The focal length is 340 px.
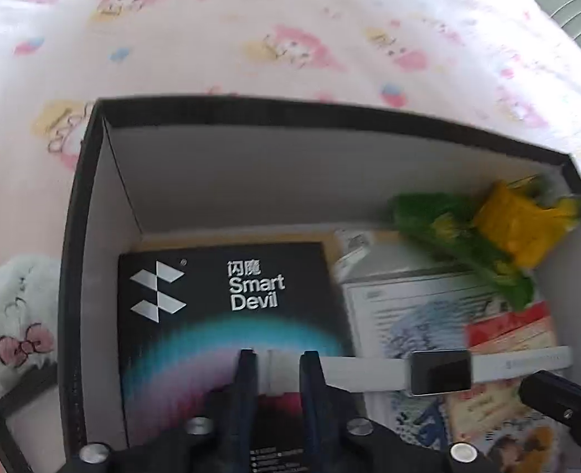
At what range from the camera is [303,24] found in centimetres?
32.9

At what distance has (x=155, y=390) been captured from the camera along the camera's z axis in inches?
4.87

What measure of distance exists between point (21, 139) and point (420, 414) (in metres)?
0.308

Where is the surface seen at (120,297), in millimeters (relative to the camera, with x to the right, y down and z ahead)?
(-76, 26, 137)

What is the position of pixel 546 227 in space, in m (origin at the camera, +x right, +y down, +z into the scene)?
(0.165, -0.011, 0.174)

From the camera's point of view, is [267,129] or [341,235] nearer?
[267,129]

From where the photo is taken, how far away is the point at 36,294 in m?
0.123

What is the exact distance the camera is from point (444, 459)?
63 mm

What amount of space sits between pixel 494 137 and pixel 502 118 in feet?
0.889

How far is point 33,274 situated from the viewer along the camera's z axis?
4.99 inches

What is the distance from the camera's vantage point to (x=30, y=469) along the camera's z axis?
0.341 ft

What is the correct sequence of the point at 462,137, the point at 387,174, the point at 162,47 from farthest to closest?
the point at 162,47, the point at 387,174, the point at 462,137

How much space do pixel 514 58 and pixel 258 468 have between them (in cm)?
64.2

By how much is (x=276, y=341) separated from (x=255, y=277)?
0.031m

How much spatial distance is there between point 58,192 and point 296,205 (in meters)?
0.146

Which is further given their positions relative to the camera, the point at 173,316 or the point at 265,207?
the point at 265,207

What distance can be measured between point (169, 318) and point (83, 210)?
6.4cm

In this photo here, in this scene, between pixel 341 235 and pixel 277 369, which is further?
pixel 341 235

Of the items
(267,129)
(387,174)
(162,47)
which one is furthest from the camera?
(162,47)

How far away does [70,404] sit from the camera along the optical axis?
68mm

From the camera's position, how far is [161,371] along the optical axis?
12.8 cm

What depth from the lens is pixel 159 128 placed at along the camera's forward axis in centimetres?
12.2

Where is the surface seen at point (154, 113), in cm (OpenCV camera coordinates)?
(-5.1, -4.8, 11.6)
